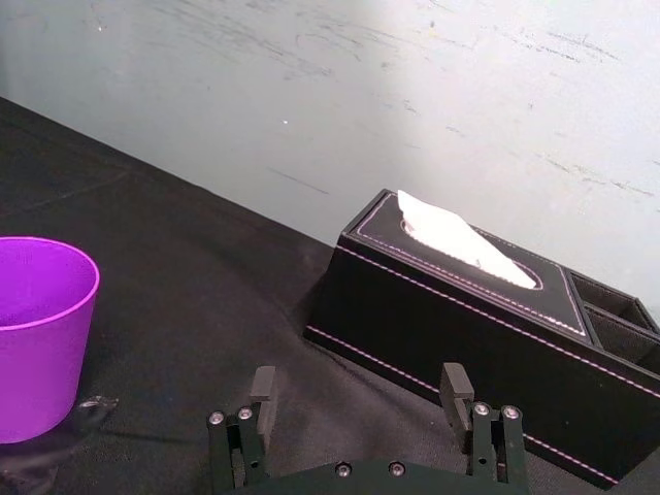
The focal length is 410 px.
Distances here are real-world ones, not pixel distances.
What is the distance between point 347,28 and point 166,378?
55.7 centimetres

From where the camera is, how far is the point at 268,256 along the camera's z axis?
396 millimetres

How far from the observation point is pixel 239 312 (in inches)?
12.36

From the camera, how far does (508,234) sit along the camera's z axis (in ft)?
2.08

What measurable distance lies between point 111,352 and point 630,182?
644 millimetres

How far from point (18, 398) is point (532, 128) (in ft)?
2.04

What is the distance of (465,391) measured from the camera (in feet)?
0.53

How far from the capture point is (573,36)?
512 mm

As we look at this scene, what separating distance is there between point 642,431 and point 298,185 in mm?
585

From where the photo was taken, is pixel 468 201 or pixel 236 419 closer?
pixel 236 419

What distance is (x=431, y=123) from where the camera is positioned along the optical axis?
0.61 m

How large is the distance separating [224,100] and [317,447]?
63.4 centimetres

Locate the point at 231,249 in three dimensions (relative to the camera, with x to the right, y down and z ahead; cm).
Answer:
(-9.8, -0.5, 38.7)

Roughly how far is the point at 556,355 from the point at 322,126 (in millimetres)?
524

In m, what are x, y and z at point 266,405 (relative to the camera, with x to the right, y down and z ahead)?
(-0.026, 0.059, 0.157)

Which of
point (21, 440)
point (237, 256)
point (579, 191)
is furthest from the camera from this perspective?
point (579, 191)

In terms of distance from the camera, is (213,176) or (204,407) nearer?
(204,407)

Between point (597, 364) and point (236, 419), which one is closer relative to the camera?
point (236, 419)

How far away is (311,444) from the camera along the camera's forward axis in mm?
237

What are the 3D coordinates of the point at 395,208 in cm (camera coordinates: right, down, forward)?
(5.1, -3.8, 33.8)

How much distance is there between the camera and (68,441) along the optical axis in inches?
7.78

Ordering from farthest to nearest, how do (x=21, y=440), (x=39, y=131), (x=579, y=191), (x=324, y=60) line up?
(x=324, y=60) > (x=579, y=191) > (x=39, y=131) > (x=21, y=440)

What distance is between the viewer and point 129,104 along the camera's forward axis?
778 mm
